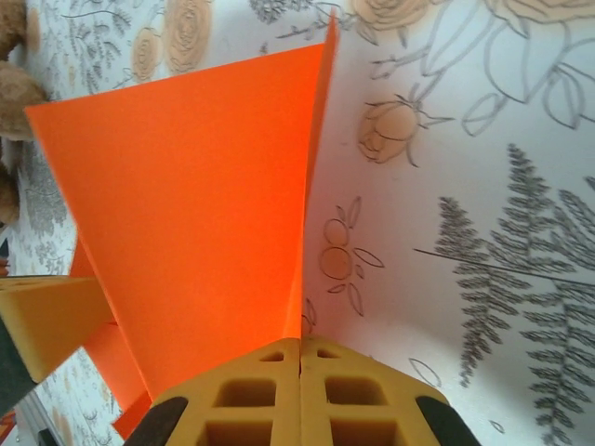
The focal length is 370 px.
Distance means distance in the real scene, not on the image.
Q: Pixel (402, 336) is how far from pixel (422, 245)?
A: About 28 mm apart.
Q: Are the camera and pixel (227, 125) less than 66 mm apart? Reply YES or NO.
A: NO
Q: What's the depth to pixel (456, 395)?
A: Depth: 97 mm.
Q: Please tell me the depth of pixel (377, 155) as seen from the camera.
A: It's roughly 106 mm from the lens.
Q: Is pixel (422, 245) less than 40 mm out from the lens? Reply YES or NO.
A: NO
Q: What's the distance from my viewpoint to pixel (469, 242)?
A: Approximately 91 mm.
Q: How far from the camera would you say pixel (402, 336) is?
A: It's roughly 106 mm from the lens.
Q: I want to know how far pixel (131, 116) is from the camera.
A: Looks like 121 mm.
